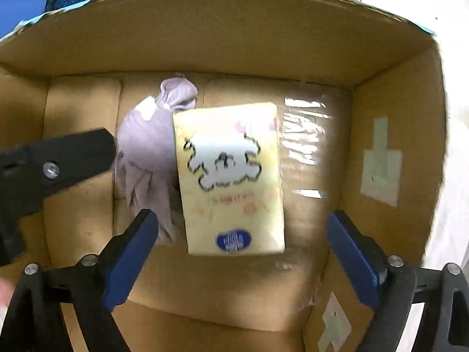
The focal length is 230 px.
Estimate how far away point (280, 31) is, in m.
0.10
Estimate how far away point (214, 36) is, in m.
0.11
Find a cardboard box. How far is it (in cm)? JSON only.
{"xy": [352, 79], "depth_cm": 14.2}
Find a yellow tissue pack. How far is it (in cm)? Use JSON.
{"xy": [227, 148], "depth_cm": 12.6}
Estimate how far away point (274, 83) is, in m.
0.17
